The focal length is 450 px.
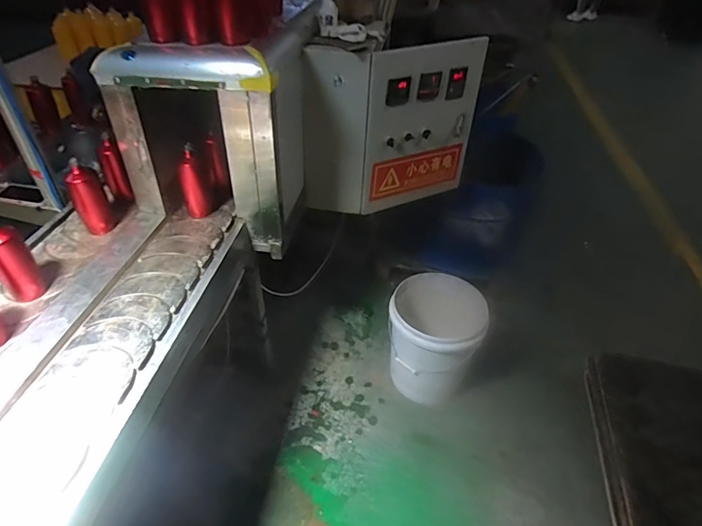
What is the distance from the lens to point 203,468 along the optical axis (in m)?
1.367

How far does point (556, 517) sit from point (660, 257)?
1.625 metres

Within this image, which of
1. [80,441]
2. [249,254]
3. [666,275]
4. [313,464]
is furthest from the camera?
[666,275]

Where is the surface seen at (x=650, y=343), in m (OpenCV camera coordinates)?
(1.448, 0.389, 2.273)

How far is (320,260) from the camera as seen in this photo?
1710 millimetres

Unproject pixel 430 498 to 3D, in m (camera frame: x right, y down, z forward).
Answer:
(0.228, 0.689, 1.340)

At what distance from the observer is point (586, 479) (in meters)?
1.340

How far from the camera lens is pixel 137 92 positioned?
100.2cm

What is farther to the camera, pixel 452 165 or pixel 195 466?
pixel 452 165

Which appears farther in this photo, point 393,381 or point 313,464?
point 393,381

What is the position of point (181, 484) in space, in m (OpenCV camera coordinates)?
(-0.504, 0.655, 1.317)

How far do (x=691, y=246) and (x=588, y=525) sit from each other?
1.615m

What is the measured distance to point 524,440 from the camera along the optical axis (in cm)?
141.0

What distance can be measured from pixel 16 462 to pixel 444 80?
1310 millimetres

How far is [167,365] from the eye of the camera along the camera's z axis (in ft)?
2.855

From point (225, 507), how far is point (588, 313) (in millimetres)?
2063

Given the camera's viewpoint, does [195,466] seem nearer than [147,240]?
No

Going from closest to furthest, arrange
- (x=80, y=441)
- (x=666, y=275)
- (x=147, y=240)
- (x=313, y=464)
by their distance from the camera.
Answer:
(x=80, y=441), (x=147, y=240), (x=313, y=464), (x=666, y=275)

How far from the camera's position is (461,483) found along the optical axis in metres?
1.360

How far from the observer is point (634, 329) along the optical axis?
2.332 meters

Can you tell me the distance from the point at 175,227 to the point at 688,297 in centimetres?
232.3

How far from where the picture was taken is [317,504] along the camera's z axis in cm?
130.5

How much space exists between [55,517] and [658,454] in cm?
141.7
